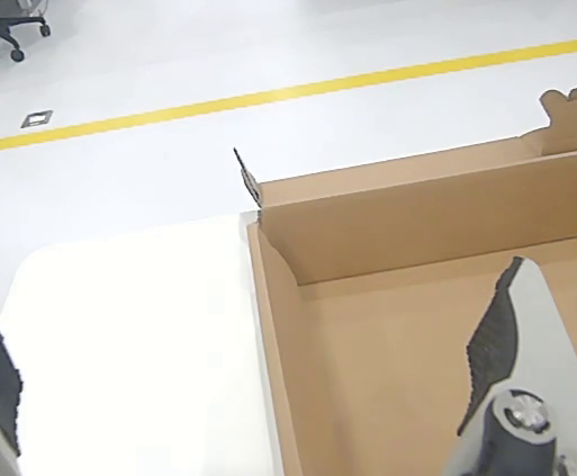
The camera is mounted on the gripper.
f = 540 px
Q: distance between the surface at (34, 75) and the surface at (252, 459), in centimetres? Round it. 273
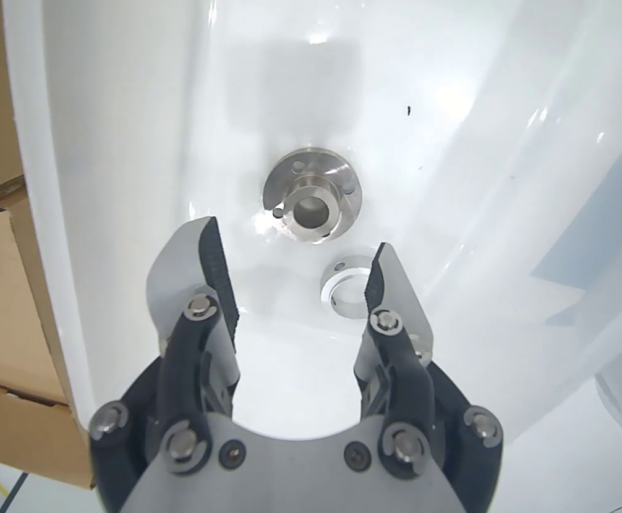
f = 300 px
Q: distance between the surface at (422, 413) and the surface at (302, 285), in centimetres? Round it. 15
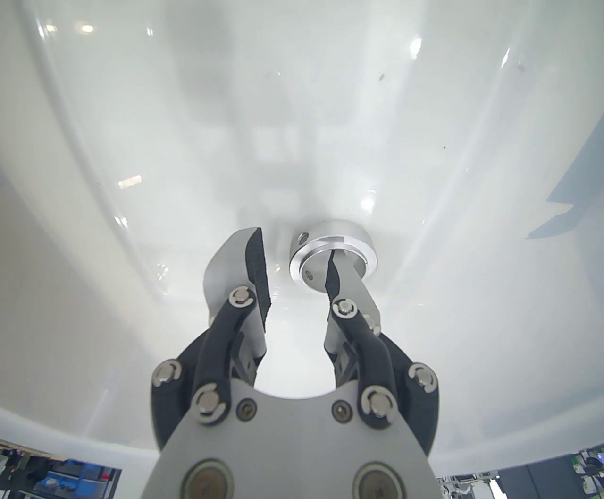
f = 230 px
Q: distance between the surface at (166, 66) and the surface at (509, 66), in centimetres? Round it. 13
